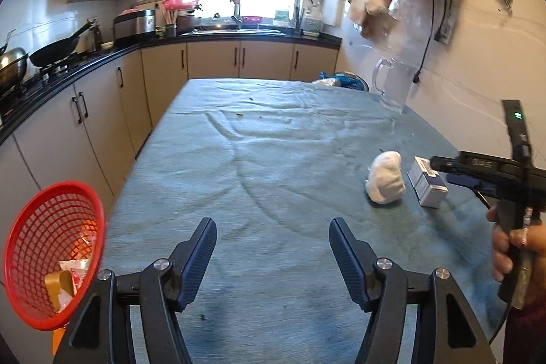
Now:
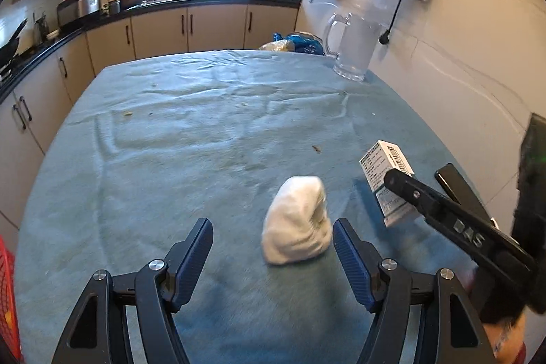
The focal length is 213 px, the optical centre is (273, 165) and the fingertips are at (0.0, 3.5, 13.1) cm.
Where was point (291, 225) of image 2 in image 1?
[390, 171]
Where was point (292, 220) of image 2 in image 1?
[391, 168]
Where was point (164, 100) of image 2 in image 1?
[267, 110]
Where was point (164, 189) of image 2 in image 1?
[292, 162]
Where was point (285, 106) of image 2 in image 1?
[356, 124]
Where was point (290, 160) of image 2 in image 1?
[368, 155]
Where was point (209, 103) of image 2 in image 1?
[303, 117]
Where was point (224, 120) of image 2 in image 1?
[319, 128]
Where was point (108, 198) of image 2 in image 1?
[246, 163]
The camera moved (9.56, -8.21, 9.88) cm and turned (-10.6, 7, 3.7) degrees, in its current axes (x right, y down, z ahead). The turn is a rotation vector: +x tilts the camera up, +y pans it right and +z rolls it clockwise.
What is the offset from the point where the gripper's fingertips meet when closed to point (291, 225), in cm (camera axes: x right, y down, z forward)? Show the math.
Same point in image 1: (390, 171)
Lens distortion: large, but it mostly cancels out here
Corrected for the turn = (390, 171) rotated by (10.6, -7, -3.7) degrees = (358, 126)
Shift in y = 126 - 225 = -99 px
Pixels from centre = 126 - 165 = -39 px
Depth = (focal length × move down - pixels from centre × move ahead) / shift = (213 × (-8.21) - (-39) × 9.88) / (-99) = (-1748.73 - (-385.32)) / (-99) = -1363.41 / (-99) = 13.8 cm
Right of the camera = (x - centre x) × depth / focal length = (291 - 273) × 13.8 / 213 = 1.2 cm
Down from the camera = (y - centre y) × depth / focal length = (225 - 165) × 13.8 / 213 = 3.9 cm
From the fingertips = (right, down, depth) - fingertips = (1.2, 3.9, 13.8) - (0.0, 3.5, 13.1) = (1.2, 0.4, 0.7) cm
If I closed now, would that point be between the fingertips? yes
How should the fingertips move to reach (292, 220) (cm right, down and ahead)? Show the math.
Same point in image 1: (391, 168)
Lens distortion: large, but it mostly cancels out here
Corrected for the turn = (391, 168) rotated by (10.6, -7, -3.7) degrees = (359, 123)
Shift in y = 123 - 220 = -97 px
Pixels from centre = 123 - 165 = -42 px
Depth = (focal length × move down - pixels from centre × move ahead) / shift = (213 × (-8.21) - (-42) × 9.88) / (-97) = (-1748.73 - (-414.96)) / (-97) = -1333.77 / (-97) = 13.8 cm
Right of the camera = (x - centre x) × depth / focal length = (292 - 273) × 13.8 / 213 = 1.2 cm
Down from the camera = (y - centre y) × depth / focal length = (220 - 165) × 13.8 / 213 = 3.6 cm
From the fingertips = (right, down, depth) - fingertips = (1.2, 3.6, 13.8) - (0.0, 3.5, 13.1) = (1.2, 0.1, 0.7) cm
If I closed now, would that point be between the fingertips? maybe
